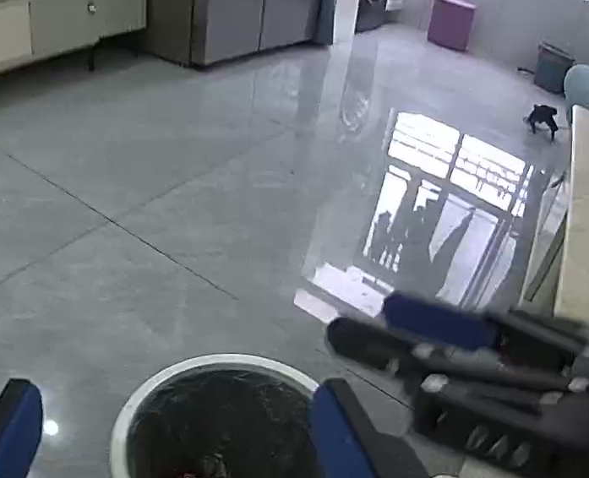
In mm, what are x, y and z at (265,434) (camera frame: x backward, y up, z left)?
(-595, -234, 28)

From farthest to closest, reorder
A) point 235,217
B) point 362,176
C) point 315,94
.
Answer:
point 315,94 → point 362,176 → point 235,217

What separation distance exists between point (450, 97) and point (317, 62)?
0.68 meters

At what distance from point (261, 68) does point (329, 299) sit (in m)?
1.46

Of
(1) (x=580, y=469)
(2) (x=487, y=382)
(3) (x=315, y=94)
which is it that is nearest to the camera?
(1) (x=580, y=469)

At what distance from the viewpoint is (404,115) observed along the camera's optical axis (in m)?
2.09

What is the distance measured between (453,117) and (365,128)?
570 mm

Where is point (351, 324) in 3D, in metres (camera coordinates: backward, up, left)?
(-0.218, -0.036, -0.025)

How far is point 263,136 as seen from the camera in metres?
1.66

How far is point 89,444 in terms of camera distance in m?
0.70

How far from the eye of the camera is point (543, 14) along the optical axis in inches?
123.87

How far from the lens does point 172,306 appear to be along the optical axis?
979 millimetres

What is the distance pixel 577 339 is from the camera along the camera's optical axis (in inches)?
8.38

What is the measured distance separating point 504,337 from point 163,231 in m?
1.02

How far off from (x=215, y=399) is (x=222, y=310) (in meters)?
0.42

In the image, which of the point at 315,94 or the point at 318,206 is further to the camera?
the point at 315,94

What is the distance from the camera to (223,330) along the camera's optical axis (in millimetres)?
956

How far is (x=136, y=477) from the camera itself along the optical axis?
1.566 ft

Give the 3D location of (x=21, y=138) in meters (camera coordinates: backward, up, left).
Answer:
(-1.405, 0.315, 0.818)

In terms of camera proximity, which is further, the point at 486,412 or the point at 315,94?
the point at 315,94

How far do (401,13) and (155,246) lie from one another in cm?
334.1

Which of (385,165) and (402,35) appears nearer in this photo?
(385,165)

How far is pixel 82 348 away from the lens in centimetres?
84.7
